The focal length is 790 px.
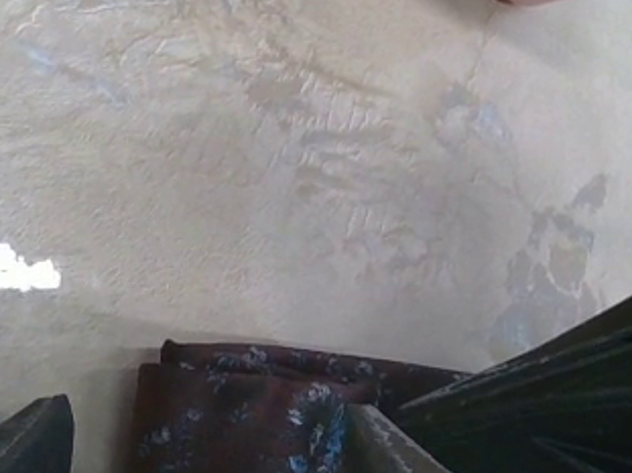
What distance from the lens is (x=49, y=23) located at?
0.570ft

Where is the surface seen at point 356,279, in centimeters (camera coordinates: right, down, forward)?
(1.2, 1.3, 23.6)

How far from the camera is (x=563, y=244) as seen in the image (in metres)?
0.324

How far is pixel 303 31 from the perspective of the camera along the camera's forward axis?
23.1 centimetres

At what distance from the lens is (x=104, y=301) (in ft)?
0.577

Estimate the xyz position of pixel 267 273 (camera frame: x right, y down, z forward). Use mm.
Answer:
(-13, 10, 212)

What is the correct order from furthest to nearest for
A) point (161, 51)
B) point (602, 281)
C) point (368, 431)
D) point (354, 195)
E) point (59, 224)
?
1. point (602, 281)
2. point (354, 195)
3. point (161, 51)
4. point (59, 224)
5. point (368, 431)

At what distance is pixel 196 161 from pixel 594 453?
0.379 feet

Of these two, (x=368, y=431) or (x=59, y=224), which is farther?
(x=59, y=224)

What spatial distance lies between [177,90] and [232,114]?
0.058ft

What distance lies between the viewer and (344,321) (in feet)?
0.757

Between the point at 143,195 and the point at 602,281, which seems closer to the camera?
the point at 143,195

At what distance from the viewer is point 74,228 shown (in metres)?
0.173

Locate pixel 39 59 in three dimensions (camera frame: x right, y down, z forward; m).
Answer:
(-0.061, -0.039, 0.171)

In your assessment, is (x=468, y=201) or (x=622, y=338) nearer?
(x=622, y=338)

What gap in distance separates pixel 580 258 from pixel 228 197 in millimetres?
183

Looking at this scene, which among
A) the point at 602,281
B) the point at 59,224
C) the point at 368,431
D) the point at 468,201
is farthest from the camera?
the point at 602,281

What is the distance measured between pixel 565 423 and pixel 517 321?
0.122 m

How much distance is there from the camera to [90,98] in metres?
0.179

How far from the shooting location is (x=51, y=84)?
0.173 m

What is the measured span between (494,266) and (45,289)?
0.172 metres

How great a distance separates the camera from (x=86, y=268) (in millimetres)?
174
